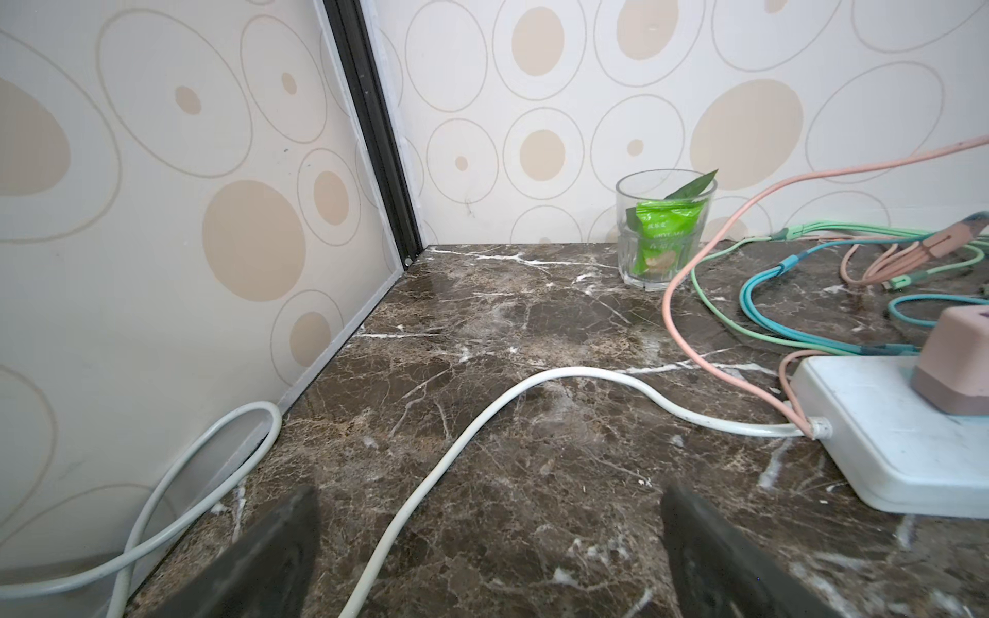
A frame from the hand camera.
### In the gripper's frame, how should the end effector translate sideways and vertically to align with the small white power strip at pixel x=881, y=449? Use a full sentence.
It's 7.4 in to the right and 1.7 in down in the gripper's frame.

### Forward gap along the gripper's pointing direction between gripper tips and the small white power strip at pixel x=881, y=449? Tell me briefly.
About 2.2 in, forward only.

